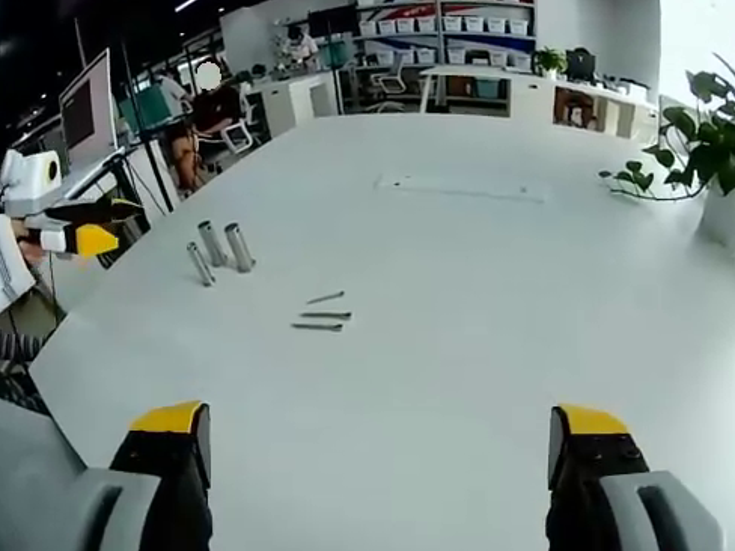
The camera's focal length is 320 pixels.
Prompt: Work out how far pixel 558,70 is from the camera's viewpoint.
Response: 2.151 m.

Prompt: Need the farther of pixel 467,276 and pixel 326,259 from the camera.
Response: Pixel 326,259.

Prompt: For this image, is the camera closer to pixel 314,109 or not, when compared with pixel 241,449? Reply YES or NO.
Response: NO.

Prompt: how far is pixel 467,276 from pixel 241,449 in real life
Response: 0.284 m.

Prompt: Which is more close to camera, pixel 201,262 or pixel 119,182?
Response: Pixel 201,262.

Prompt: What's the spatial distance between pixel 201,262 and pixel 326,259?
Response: 0.166 m.

